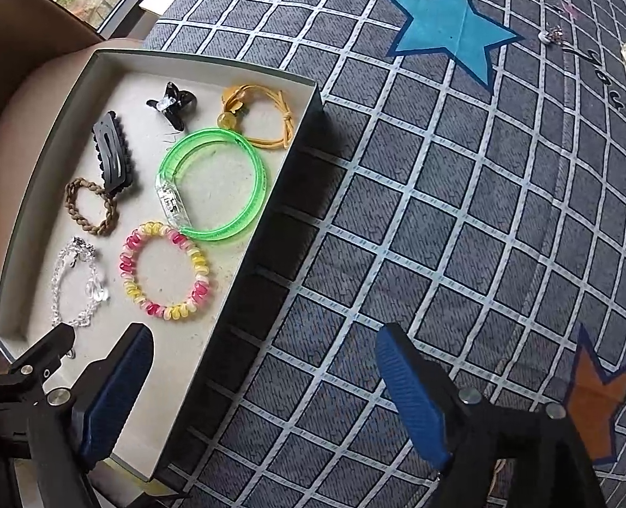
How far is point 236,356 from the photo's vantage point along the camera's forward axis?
0.696 feet

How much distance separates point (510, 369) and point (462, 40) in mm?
248

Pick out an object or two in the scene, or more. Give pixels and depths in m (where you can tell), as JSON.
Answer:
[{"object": "shallow grey box", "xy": [53, 173], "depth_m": 0.225}, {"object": "green bangle", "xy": [212, 184]}, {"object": "yellow cord", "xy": [262, 113]}, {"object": "black snap clip", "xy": [114, 155], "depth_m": 0.224}, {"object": "clear bead chain", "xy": [75, 288]}, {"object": "pink-yellow spiral bracelet", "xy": [166, 271]}]

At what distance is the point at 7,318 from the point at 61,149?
0.172 meters

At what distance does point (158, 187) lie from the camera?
0.206 m

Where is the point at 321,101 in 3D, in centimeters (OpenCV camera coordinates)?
(0.8, -10.1, 20.6)

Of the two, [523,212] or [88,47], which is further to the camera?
[88,47]

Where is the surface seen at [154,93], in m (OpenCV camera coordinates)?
(-0.128, -0.134, 0.233)

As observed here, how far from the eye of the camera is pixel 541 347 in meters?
0.190

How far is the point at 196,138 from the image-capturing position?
0.698ft

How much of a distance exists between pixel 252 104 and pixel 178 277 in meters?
0.135

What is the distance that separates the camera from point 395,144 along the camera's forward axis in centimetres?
21.3

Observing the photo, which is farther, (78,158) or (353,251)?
(78,158)

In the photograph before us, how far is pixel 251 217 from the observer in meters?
0.211

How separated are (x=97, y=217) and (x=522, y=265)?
31.7cm

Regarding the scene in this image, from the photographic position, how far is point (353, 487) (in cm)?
19.5

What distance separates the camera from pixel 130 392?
9.0cm

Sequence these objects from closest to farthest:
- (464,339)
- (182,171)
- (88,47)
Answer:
(464,339)
(182,171)
(88,47)
